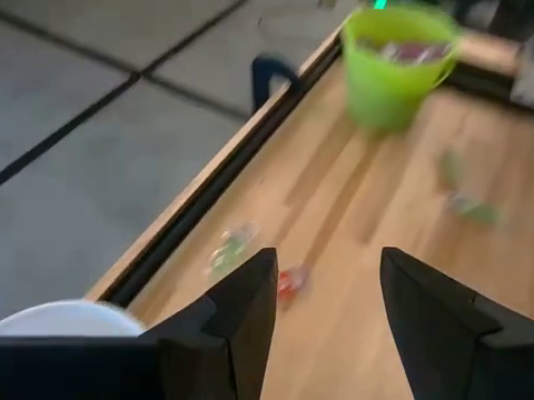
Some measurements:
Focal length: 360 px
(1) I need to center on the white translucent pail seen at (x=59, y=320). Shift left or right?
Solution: Left.
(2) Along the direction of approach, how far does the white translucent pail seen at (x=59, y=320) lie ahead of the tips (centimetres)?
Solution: About 10.2 centimetres.
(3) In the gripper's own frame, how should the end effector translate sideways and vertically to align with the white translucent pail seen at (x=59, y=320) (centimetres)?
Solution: Left: 17.3 centimetres, down: 10.2 centimetres.
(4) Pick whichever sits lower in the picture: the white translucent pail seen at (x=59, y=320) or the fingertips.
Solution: The white translucent pail seen at (x=59, y=320).
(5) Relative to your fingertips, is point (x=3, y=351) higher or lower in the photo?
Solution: Lower.
